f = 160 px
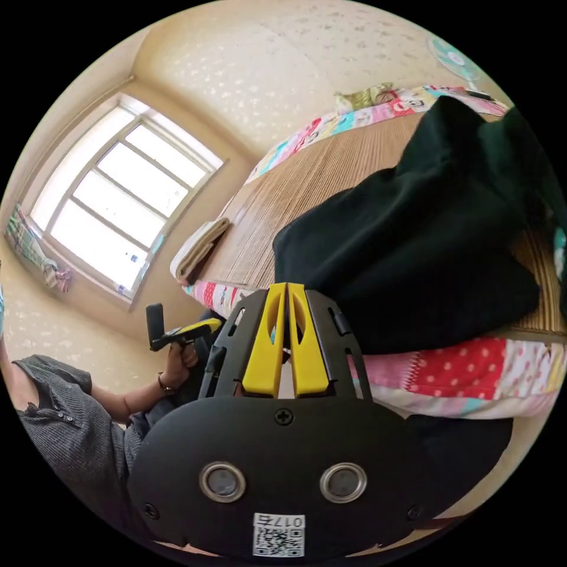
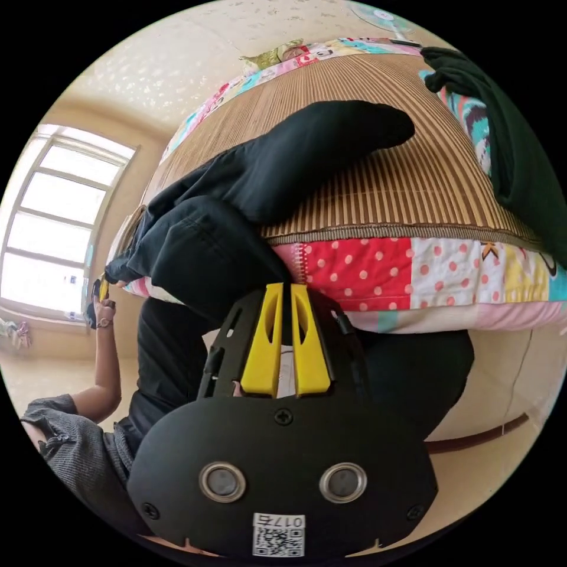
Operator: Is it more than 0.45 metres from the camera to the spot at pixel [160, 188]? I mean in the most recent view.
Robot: Yes.
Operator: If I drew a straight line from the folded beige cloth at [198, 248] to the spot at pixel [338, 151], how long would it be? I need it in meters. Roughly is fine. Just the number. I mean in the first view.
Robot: 0.9
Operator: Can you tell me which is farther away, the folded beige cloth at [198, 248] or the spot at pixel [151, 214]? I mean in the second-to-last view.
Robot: spot at pixel [151, 214]
